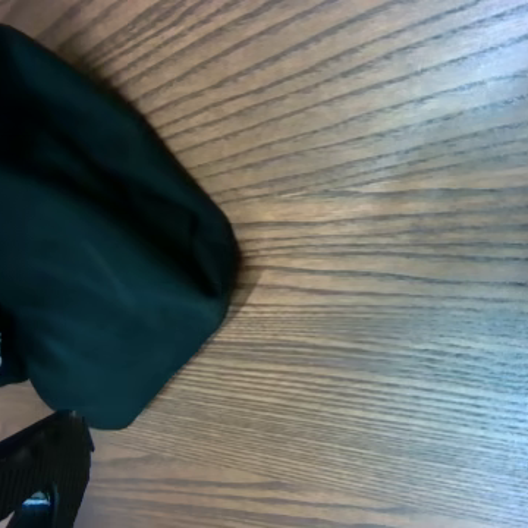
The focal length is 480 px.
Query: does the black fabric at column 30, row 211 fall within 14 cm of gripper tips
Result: no
